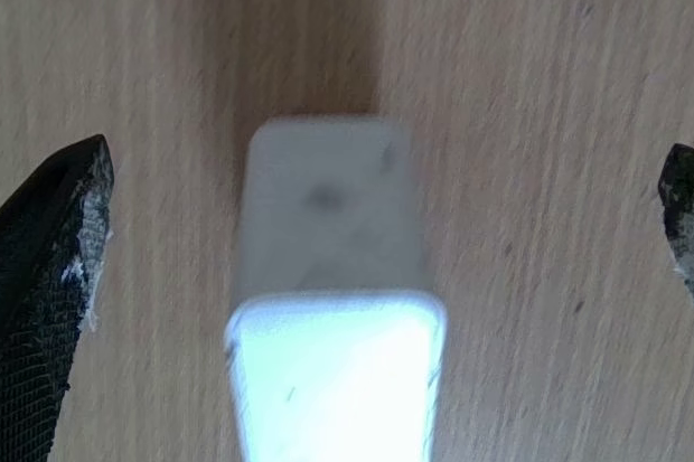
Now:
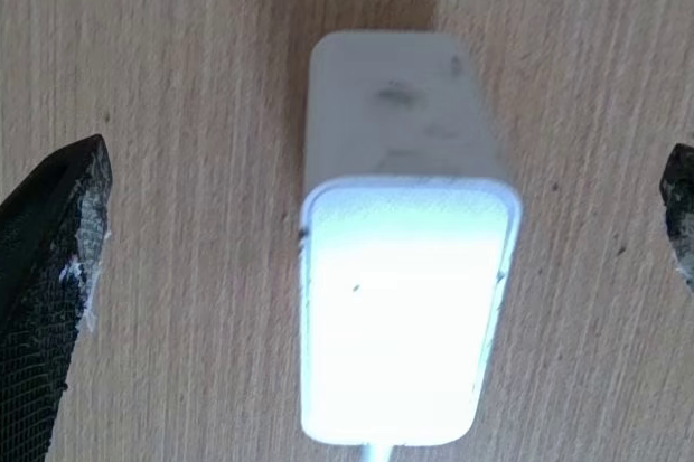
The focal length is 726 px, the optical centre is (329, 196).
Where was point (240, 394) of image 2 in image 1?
out of view
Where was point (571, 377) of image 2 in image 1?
[539, 433]
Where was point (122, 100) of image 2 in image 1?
hidden
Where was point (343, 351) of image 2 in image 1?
[283, 455]
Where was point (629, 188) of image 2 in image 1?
[584, 246]
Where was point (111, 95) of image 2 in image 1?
hidden
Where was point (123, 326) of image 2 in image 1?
[90, 402]
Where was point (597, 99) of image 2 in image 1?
[546, 161]
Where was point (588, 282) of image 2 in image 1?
[549, 339]
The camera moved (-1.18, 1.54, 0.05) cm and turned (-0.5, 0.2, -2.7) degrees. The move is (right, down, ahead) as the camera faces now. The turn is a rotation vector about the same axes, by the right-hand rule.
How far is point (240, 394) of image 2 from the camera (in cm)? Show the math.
Same point in image 1: out of view, so can't triangulate
Depth ≈ 19.1 cm
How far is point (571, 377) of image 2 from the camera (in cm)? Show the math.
Same point in image 1: (539, 433)
Lens distortion: small
Without the rotation = (539, 433) rotated by (0.5, -0.2, 2.7) degrees = (524, 435)
Shift in y = 435 - 377 = 58 px
Pixels from centre = 435 - 196 = 239 px
Depth = (focal length × move down - pixels from centre × move ahead) / shift = (726 × 1.54 - 239 × 0.05) / 58 = (1118.04 - 11.95) / 58 = 1106.09 / 58 = 19.1 cm
